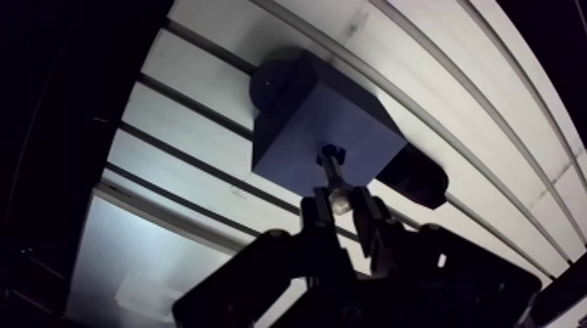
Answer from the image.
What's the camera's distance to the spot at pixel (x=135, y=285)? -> 0.384 m.
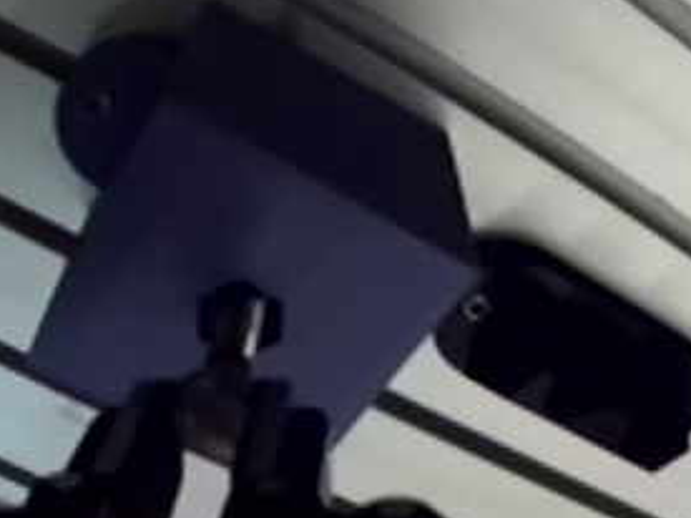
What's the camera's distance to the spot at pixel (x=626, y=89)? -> 0.254 m.
